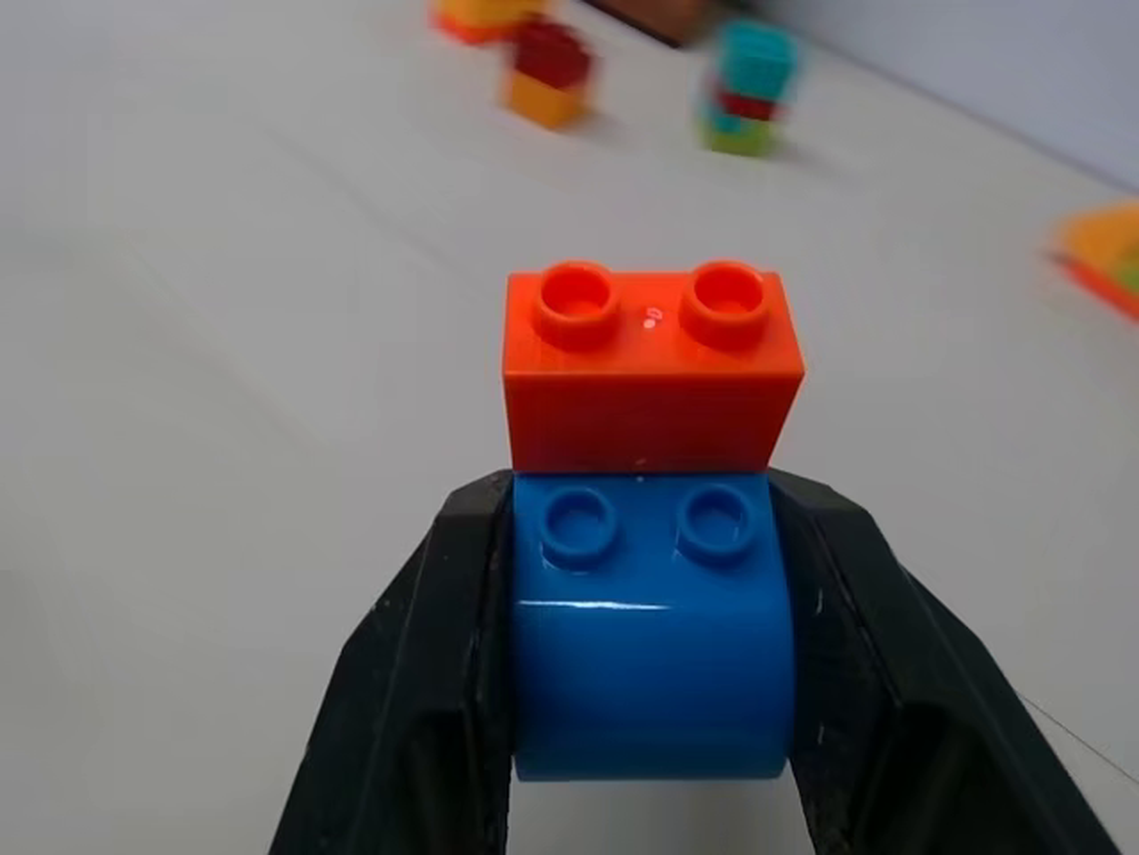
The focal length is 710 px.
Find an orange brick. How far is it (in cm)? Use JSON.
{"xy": [634, 373], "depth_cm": 7.4}
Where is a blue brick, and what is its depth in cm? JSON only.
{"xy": [654, 654], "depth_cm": 7.2}
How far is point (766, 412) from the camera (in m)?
0.08
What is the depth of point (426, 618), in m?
0.06
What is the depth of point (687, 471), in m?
0.08
